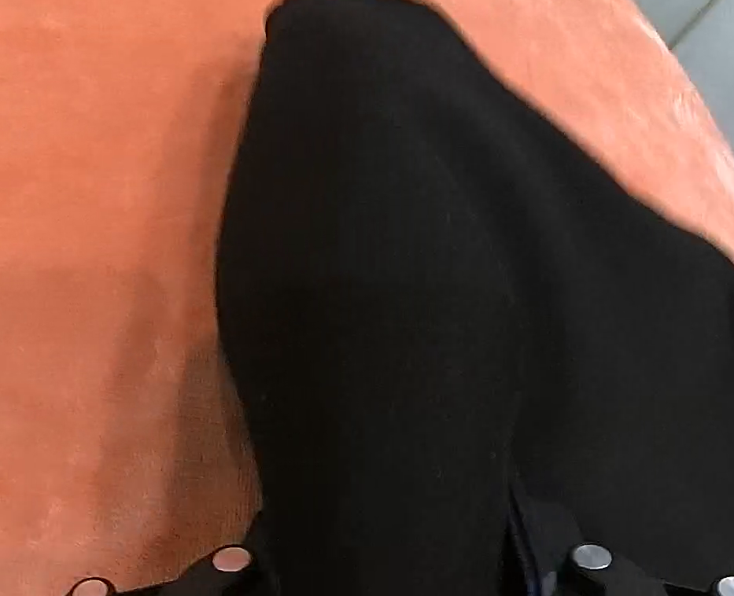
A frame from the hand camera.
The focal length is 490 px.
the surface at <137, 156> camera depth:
153 millimeters.
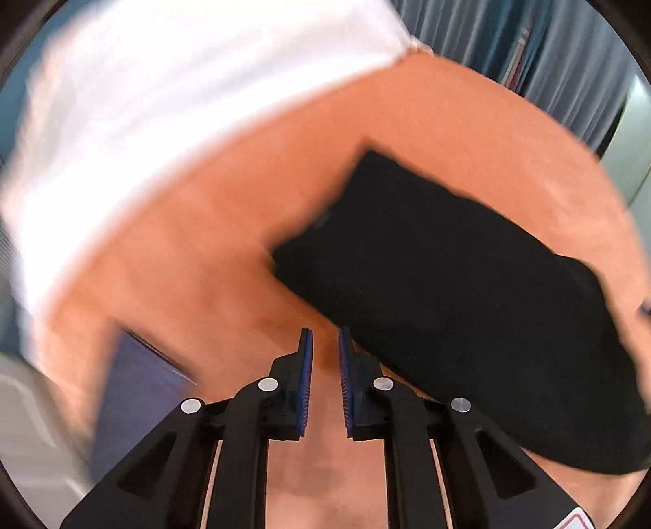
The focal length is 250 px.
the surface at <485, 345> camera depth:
165 millimeters.
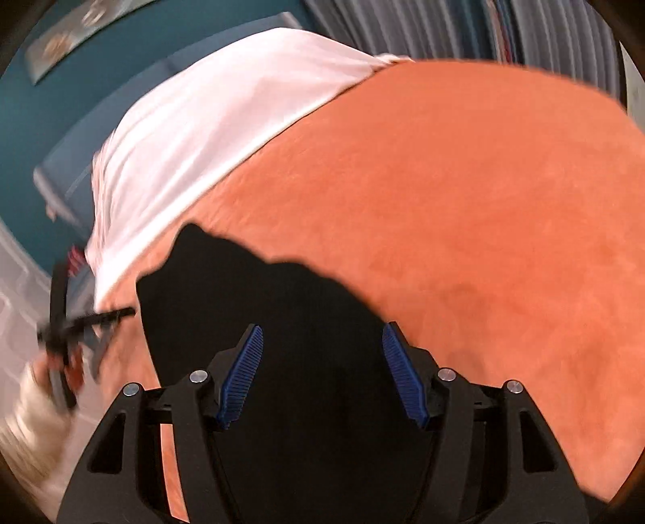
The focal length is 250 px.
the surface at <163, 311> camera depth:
320 millimeters.
